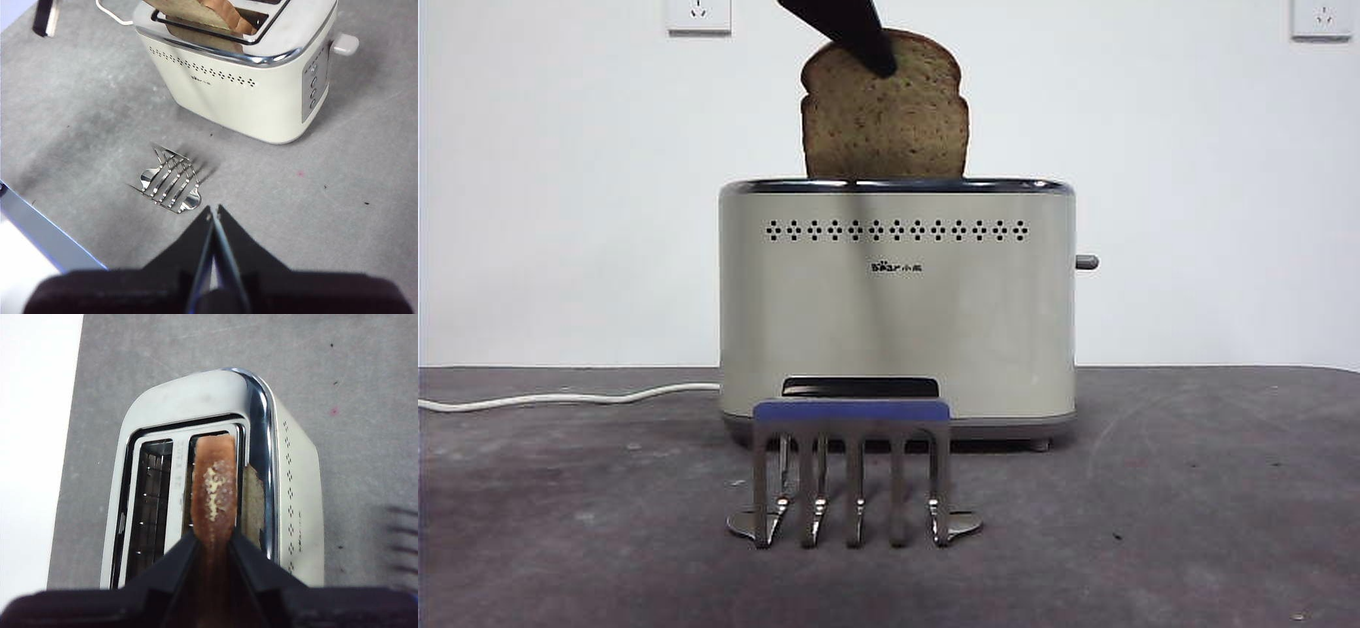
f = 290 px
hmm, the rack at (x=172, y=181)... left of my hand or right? left
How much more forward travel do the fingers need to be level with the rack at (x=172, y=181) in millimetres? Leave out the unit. 320
